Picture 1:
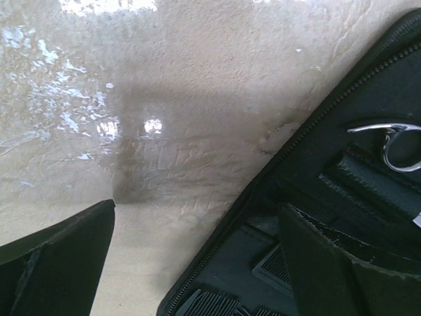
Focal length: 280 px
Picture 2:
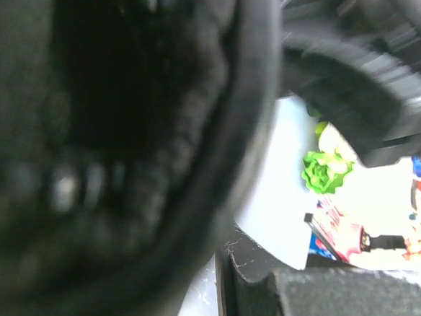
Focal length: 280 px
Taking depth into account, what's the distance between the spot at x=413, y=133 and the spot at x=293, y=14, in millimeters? My estimate is 76 millimeters.
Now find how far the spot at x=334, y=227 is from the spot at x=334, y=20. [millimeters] 1011 millimeters
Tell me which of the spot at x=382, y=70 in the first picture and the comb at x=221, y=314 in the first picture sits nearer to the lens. The spot at x=382, y=70 in the first picture.
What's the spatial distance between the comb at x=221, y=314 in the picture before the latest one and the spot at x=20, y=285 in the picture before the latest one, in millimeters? Best guess: 126 millimeters.
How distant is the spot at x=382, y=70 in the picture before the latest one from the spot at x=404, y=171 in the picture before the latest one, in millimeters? About 50 millimeters.
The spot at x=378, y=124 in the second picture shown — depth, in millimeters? Roughly 108 millimeters from the viewpoint.
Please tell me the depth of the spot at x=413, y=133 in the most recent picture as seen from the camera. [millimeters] About 107 millimeters from the camera.
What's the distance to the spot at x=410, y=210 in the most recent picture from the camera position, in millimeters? 2133 millimeters, roughly.
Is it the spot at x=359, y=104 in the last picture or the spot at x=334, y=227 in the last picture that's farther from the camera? The spot at x=334, y=227 in the last picture sits farther back.
